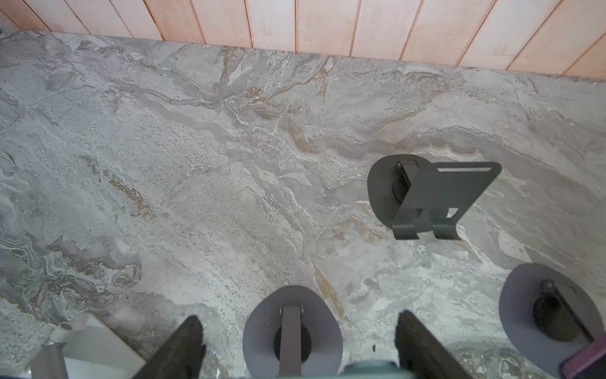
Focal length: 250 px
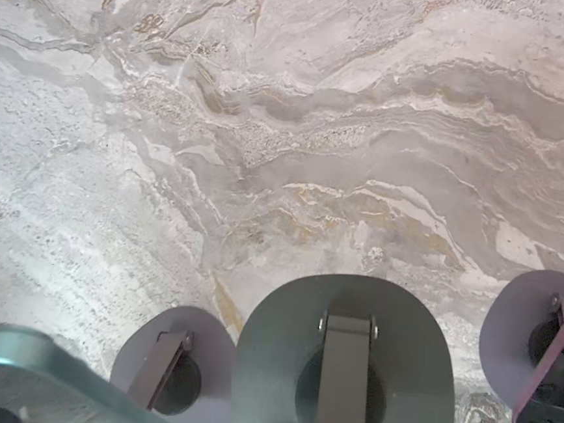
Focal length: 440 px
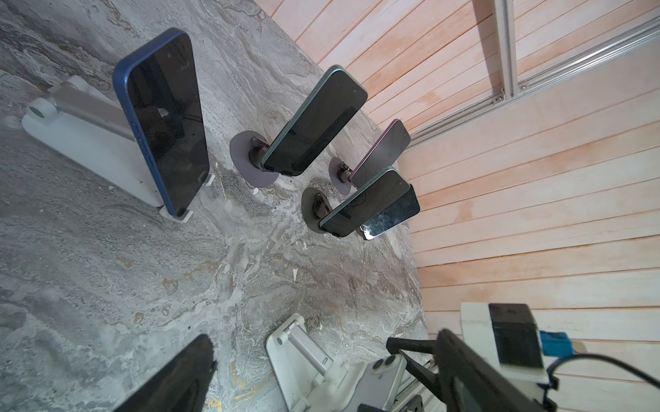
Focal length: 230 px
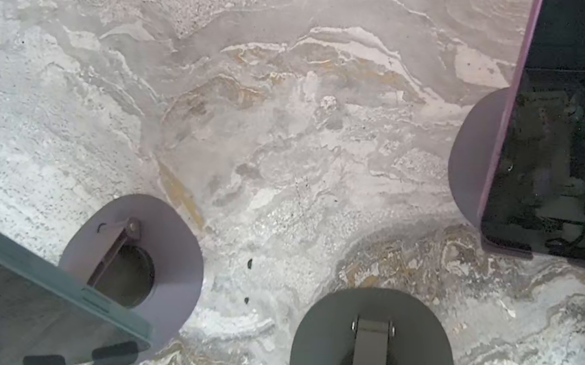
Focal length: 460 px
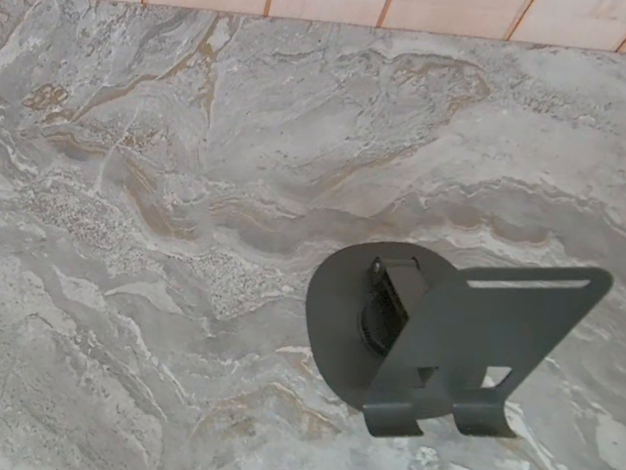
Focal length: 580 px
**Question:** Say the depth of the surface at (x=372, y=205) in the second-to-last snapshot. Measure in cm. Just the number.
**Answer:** 24.9

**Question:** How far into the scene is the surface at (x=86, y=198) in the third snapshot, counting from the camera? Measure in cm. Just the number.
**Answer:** 20.1

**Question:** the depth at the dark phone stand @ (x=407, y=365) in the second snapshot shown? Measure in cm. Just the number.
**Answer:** 15.8

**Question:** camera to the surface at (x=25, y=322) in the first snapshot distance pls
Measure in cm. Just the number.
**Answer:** 23.4

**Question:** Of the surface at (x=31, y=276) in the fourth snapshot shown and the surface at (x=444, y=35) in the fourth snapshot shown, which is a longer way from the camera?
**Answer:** surface at (x=444, y=35) in the fourth snapshot shown

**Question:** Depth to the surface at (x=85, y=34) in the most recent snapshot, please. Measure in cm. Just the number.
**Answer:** 33.1

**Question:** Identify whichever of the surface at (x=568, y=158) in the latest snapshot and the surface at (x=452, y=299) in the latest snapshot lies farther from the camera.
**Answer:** surface at (x=568, y=158) in the latest snapshot

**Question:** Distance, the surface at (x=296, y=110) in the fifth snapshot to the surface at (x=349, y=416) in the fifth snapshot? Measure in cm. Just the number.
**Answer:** 15.8

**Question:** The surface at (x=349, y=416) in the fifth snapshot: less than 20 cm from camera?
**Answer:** no

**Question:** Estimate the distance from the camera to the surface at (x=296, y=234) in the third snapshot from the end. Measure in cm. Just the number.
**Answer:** 38.1

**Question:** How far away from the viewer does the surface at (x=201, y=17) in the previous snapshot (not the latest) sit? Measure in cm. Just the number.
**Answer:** 29.9

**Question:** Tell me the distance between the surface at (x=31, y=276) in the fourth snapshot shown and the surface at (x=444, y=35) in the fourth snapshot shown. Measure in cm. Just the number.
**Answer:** 22.6

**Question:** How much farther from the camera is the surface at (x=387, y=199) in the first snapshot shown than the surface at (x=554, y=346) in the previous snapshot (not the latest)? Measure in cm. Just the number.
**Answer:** 5.5

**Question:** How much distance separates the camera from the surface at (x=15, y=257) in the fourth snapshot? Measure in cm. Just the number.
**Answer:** 14.5

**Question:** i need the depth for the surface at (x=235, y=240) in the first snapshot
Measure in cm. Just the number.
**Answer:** 25.8

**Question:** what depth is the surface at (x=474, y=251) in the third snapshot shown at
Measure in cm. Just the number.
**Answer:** 73.5

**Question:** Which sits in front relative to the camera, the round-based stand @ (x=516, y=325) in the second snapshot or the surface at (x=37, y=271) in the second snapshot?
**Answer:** round-based stand @ (x=516, y=325) in the second snapshot

